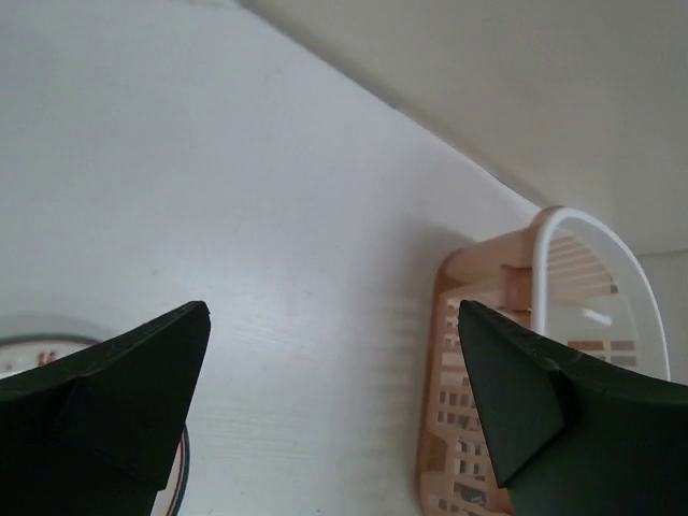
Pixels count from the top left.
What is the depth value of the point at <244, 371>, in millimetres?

386

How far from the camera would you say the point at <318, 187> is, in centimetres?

46.5

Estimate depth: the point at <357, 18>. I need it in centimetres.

44.4

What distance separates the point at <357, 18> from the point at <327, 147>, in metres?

0.137

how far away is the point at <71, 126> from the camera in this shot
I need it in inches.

13.1

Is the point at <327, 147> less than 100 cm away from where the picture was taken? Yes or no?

yes

